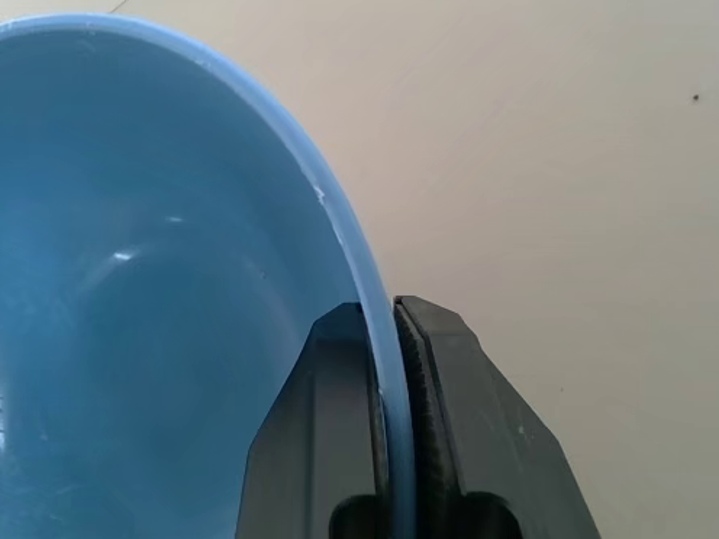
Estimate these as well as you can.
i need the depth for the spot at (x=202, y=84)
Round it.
approx. 0.08m
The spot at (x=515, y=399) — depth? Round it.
approx. 0.07m
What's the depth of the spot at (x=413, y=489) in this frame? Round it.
approx. 0.07m
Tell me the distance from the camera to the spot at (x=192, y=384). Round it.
approx. 0.13m
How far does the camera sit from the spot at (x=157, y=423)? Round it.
approx. 0.13m
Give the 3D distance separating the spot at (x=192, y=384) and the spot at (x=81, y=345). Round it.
approx. 0.03m
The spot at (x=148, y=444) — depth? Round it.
approx. 0.13m
